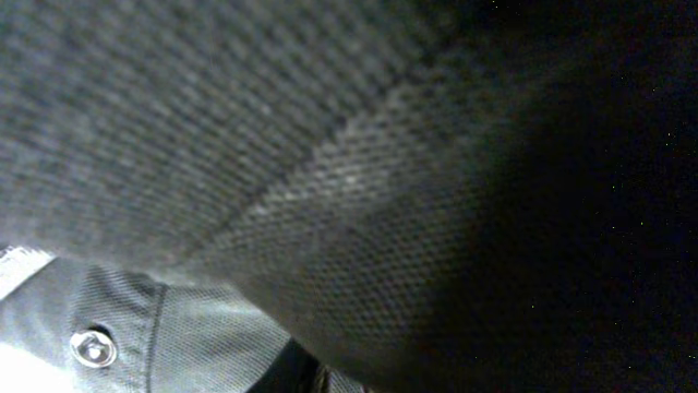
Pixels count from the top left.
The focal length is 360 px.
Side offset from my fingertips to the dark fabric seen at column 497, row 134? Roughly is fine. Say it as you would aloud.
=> right three centimetres
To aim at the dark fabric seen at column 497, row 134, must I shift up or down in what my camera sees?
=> up
